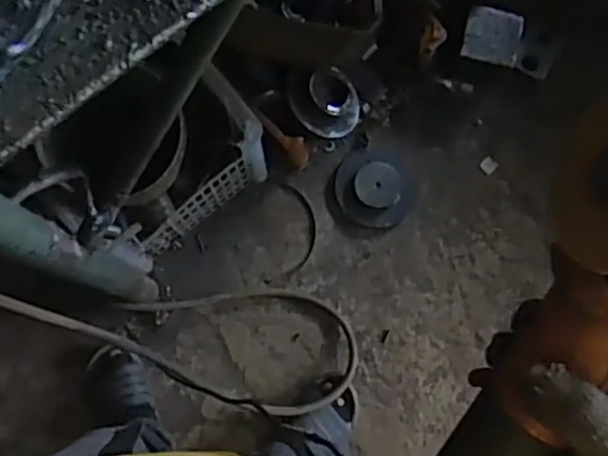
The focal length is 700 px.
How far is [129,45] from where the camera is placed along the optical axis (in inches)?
14.13

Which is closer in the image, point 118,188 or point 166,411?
point 118,188

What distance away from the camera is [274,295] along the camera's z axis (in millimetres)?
1225

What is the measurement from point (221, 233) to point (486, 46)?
558 millimetres

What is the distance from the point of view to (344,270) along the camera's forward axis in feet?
4.053

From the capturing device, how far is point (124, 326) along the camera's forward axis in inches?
46.96

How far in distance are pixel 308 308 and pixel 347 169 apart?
0.844 ft

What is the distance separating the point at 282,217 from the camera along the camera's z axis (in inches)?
48.70

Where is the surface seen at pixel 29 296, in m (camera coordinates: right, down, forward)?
(-0.365, 0.091, 0.928)

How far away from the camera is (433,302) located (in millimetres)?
1231

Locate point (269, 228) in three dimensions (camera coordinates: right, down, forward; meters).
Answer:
(-0.062, 0.001, 1.238)

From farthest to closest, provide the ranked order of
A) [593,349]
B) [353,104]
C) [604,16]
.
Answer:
1. [604,16]
2. [353,104]
3. [593,349]

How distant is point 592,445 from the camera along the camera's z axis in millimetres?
315

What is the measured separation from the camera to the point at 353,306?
1225 millimetres

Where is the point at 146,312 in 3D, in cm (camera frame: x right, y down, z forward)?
(-27.3, 14.6, 120.5)

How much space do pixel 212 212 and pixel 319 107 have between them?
271mm

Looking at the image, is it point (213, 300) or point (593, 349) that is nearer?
point (593, 349)

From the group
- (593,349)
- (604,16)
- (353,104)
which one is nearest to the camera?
(593,349)

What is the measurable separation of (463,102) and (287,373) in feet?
1.876

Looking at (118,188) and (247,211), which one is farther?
(247,211)

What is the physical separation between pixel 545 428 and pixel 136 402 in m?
0.938

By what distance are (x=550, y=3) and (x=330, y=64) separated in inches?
22.63

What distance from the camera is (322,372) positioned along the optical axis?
121.2 cm
